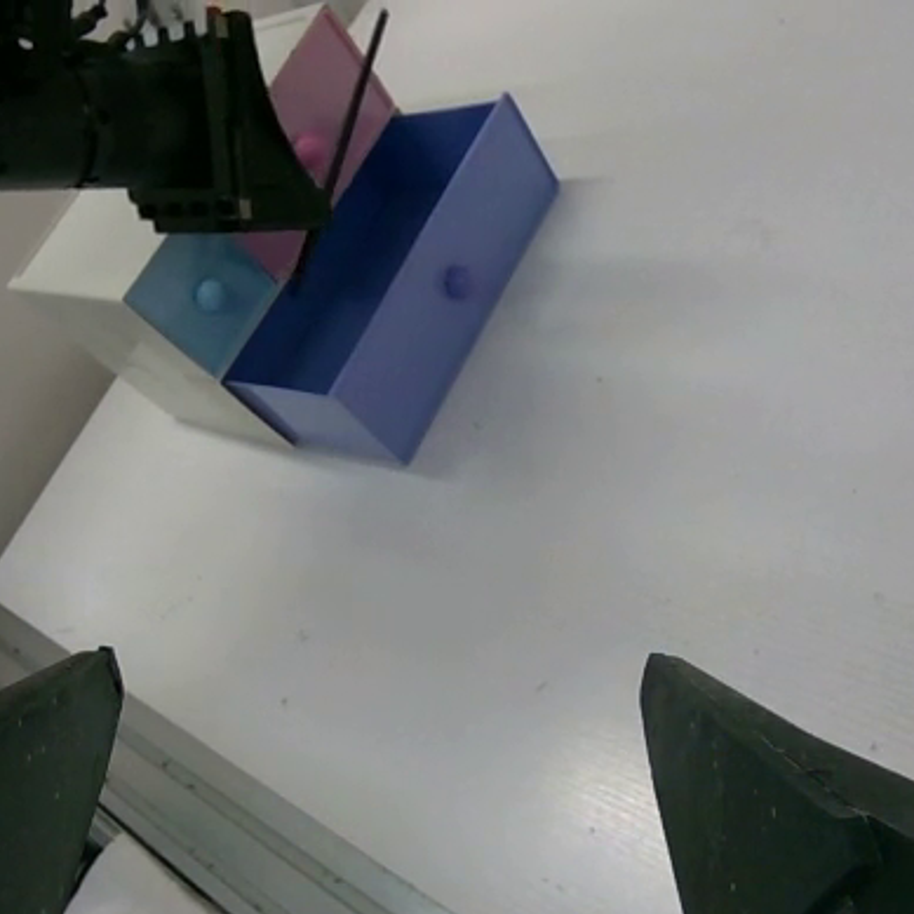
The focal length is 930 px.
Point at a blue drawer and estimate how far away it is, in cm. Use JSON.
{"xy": [355, 353], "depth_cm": 51.0}
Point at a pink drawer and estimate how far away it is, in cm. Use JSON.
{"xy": [313, 81], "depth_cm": 56.3}
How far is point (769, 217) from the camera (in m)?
0.490
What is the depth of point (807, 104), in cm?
51.3
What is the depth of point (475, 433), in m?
0.539
